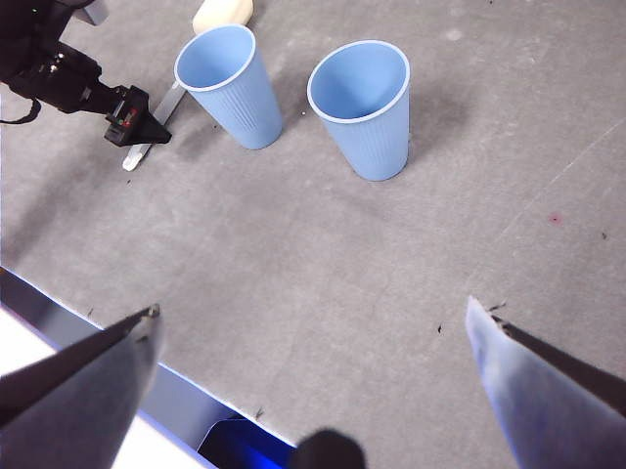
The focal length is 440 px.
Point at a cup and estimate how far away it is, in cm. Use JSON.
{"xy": [220, 68], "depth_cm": 44.9}
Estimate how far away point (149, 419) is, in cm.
40.2
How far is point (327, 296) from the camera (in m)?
0.394
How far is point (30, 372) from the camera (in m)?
0.087
